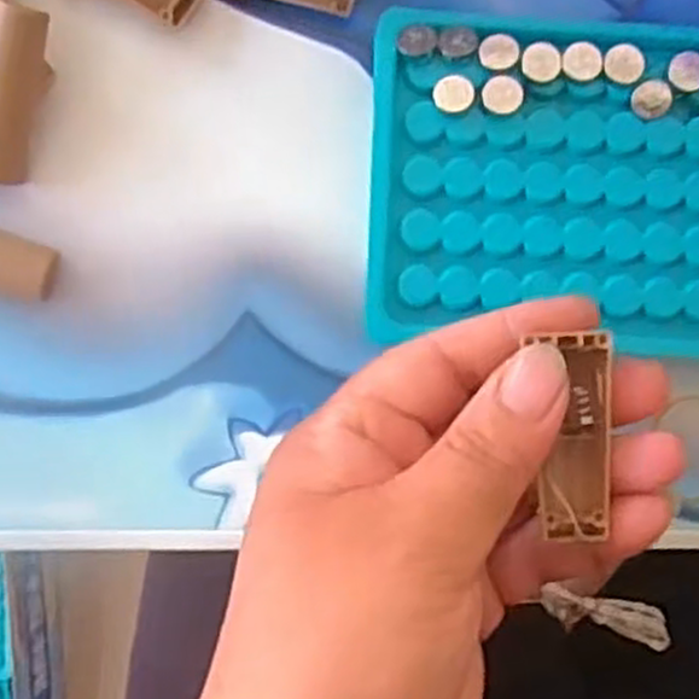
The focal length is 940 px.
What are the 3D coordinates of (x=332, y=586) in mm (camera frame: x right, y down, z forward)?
(-4, 49, 198)

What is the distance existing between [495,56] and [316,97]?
0.055m

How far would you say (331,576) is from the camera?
7.85 inches

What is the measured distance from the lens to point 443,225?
0.868 ft

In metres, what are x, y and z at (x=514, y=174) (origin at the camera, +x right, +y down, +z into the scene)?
(0.047, -0.050, 0.267)

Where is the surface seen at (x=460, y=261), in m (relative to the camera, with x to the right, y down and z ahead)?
(0.031, -0.025, 0.265)

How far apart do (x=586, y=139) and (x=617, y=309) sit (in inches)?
1.95

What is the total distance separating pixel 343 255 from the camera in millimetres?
274

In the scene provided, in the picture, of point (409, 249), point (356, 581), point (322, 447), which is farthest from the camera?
point (409, 249)

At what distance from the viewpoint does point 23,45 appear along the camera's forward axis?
256 millimetres

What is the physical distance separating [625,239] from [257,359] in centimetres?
11.1

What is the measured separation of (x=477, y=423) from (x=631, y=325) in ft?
0.249

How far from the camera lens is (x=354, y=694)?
0.191m

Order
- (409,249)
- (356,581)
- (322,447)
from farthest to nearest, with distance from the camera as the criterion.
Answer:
1. (409,249)
2. (322,447)
3. (356,581)

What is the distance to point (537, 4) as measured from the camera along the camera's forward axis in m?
0.284

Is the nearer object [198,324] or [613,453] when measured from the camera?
[613,453]

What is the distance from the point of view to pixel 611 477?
0.225m

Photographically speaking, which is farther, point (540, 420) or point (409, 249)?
point (409, 249)

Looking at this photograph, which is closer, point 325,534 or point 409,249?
point 325,534

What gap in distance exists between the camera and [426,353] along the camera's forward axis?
233 mm

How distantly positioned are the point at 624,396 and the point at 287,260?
10.6 centimetres

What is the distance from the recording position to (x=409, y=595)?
19.7 cm
